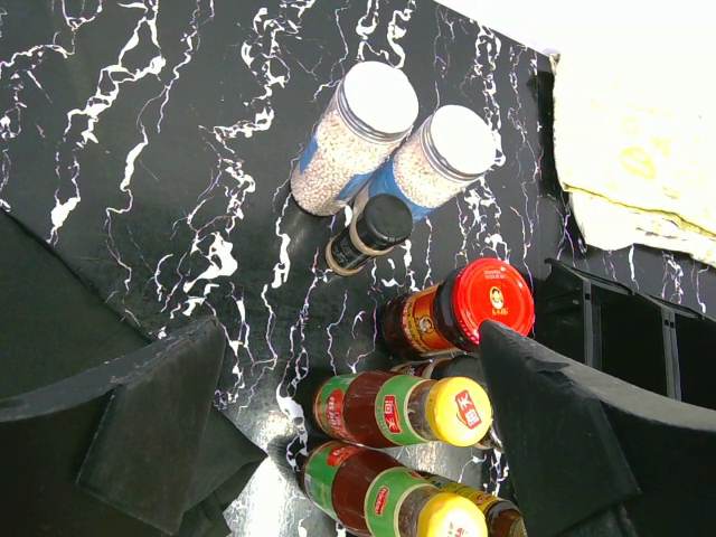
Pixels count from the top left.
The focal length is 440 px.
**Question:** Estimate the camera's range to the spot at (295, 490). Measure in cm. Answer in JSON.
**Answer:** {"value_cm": 35.3}

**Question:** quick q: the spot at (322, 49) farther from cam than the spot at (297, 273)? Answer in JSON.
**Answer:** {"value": true}

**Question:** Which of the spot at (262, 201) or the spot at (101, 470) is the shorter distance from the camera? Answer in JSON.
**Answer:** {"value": "spot at (101, 470)"}

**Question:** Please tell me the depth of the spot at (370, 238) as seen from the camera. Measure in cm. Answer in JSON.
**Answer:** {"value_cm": 33.0}

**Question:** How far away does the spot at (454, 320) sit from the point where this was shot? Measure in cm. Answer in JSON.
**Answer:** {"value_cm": 30.4}

